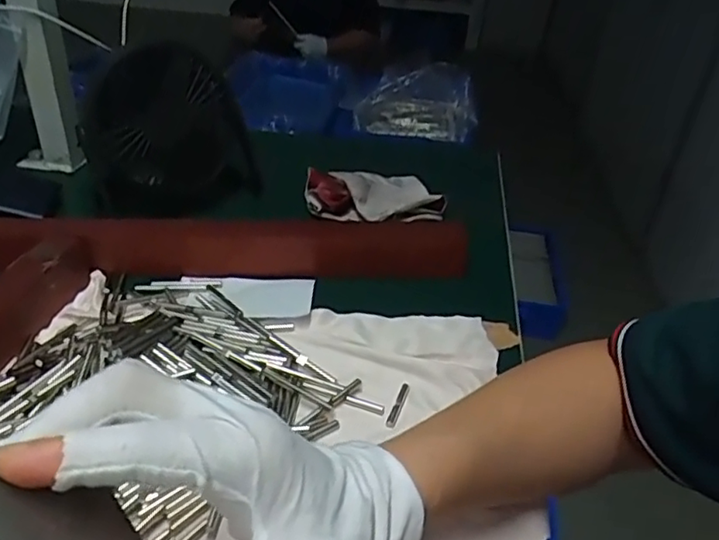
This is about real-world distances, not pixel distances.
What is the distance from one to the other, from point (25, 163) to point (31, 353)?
30.4 cm

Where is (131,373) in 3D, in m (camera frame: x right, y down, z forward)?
(-0.074, 0.034, 0.198)

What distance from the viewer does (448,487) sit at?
25.5cm

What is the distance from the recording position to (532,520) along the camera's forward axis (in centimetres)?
31.6

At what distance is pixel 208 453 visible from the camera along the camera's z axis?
0.18m

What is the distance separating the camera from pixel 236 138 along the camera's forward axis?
56.6cm

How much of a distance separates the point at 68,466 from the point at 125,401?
28 mm

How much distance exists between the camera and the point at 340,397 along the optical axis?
37.7cm

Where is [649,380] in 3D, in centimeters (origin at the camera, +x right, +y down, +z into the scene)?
(13.6, 5.2, 28.9)

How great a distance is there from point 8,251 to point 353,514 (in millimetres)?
380

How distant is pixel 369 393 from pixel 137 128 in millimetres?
310

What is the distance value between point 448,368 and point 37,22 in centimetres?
45.5

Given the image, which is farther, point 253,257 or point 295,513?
point 253,257

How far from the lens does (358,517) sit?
212mm

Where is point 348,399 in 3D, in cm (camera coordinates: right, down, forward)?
(-0.7, 8.0, 37.8)

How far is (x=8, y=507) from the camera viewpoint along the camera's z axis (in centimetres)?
16.3

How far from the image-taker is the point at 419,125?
1.47m

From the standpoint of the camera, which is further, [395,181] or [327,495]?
[395,181]

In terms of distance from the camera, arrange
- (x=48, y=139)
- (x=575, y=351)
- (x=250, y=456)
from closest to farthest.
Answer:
1. (x=250, y=456)
2. (x=575, y=351)
3. (x=48, y=139)

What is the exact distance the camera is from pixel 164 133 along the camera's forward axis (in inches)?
21.08

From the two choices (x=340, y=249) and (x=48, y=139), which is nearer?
(x=340, y=249)

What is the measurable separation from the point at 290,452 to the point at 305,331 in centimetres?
22.9

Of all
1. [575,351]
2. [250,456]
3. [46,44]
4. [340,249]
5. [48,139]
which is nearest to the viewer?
[250,456]
